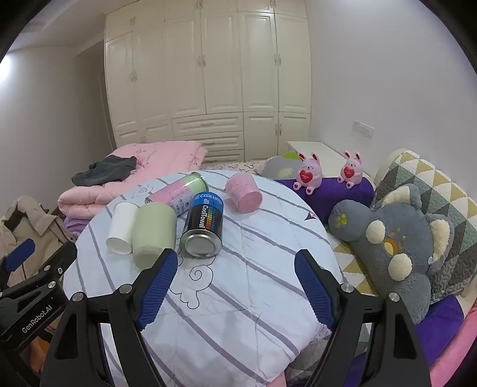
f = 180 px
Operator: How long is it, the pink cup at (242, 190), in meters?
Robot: Best guess, 0.09 m.
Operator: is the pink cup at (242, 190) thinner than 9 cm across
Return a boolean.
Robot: True
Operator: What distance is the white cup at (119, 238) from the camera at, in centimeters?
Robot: About 26 cm.
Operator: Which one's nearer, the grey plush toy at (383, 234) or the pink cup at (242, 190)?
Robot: The pink cup is closest.
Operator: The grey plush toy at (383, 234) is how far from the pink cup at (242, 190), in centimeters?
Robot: I'd say 55 cm.
